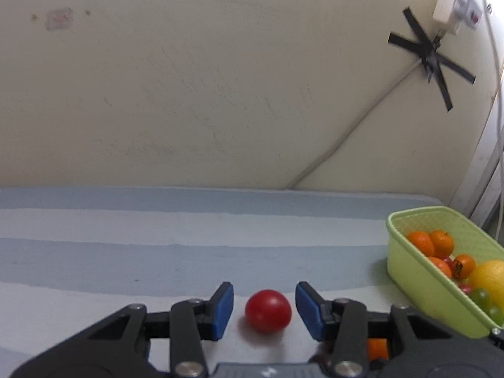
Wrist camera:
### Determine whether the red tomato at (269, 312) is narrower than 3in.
Yes

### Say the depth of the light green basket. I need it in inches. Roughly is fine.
8

